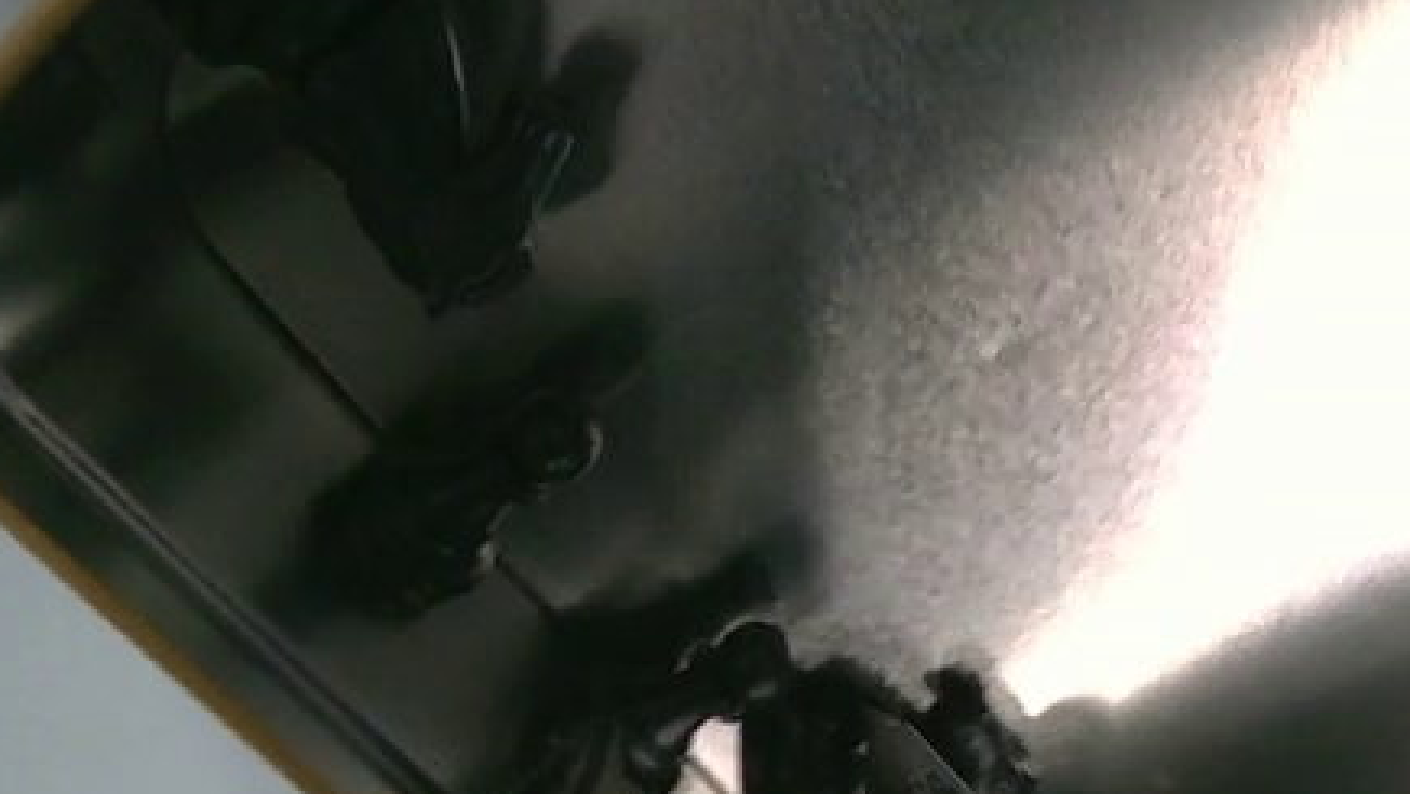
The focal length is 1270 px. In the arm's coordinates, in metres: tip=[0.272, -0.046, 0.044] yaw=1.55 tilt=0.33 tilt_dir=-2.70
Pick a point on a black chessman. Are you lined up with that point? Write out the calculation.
Black chessman: at (766, 721)
Spot straight below the gripper: (761, 632)
Offset right in the picture ≈ 0.000 m
Offset up in the picture ≈ -0.015 m
Picture right, in the arm's axes = (cos(yaw), sin(yaw)) = (cos(1.55), sin(1.55)) = (0.021, 1.000)
Picture up, in the arm's axes = (-sin(yaw), cos(yaw)) = (-1.000, 0.021)
Move = offset right × picture right + offset up × picture up = 0.000 × (0.021, 1.000) + (-0.015) × (-1.000, 0.021) = (0.015, 0.000) m
Target = tip + move = (0.272, -0.046) + (0.015, 0.000) = (0.287, -0.046) m
Distance to move = √(0.015² + 0.000²) = 0.015 m
Lined up (within 0.02 m)? 0.015 < 0.02, so yes
